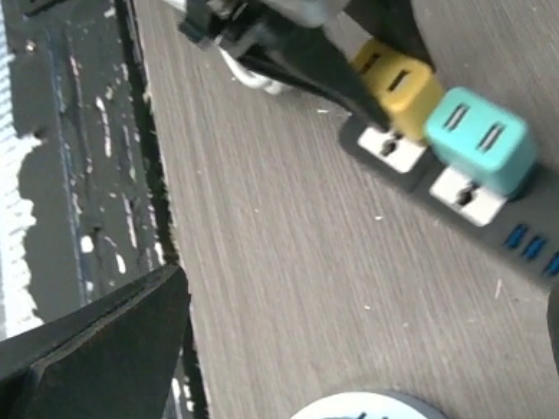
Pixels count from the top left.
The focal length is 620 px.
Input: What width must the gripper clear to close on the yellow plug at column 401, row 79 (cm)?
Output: 2.6
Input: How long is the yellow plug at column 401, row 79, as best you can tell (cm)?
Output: 4.4
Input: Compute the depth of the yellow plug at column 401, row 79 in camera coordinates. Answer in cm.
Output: 27.7
